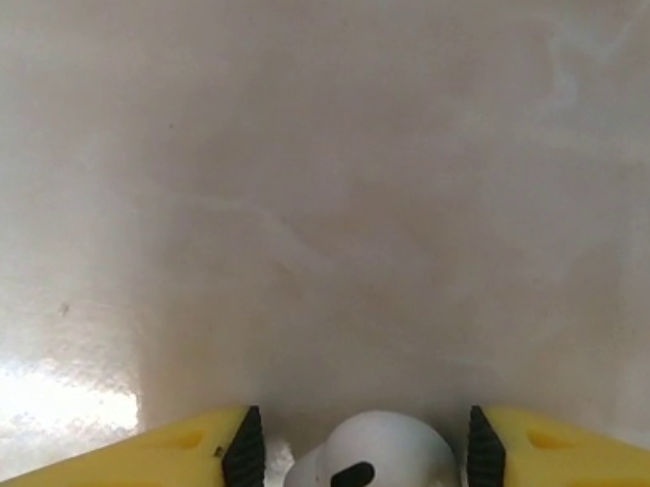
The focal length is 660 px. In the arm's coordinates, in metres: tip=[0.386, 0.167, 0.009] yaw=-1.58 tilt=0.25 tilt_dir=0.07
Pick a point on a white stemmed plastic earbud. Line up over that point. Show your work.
White stemmed plastic earbud: at (384, 467)
Going straight down, the gripper lands at: (368, 438)
Offset right in the image ≈ 0.002 m
Offset up in the image ≈ 0.002 m
Image right, in the arm's axes = (cos(yaw), sin(yaw)) = (cos(-1.58), sin(-1.58)) = (-0.009, -1.000)
Image up, in the arm's axes = (-sin(yaw), cos(yaw)) = (1.000, -0.009)
Move = offset right × image right + offset up × image up = 0.002 × (-0.009, -1.000) + 0.002 × (1.000, -0.009) = (0.002, -0.002) m
Goal = tip + move = (0.386, 0.167) + (0.002, -0.002) = (0.388, 0.165) m
Distance to move = √(0.002² + (-0.002)²) = 0.003 m
Lined up already (within 0.02 m)? 0.003 < 0.02, so yes
